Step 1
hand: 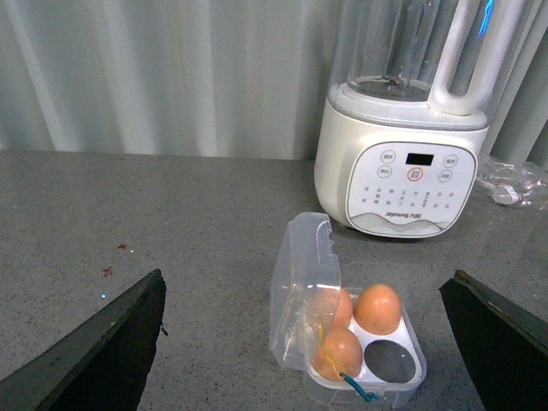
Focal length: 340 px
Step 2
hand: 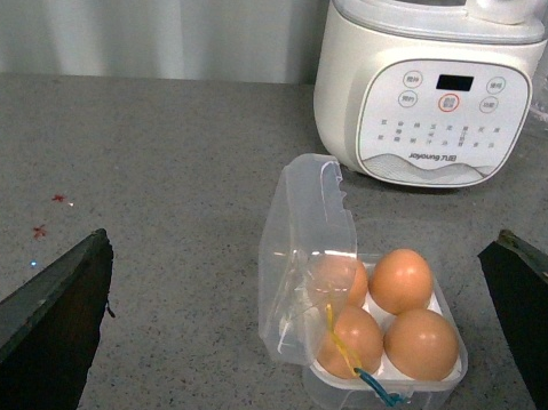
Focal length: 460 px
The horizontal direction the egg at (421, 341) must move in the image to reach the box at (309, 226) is left.
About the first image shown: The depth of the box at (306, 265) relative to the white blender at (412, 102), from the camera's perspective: closer.
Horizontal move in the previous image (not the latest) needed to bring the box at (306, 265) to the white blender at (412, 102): right.
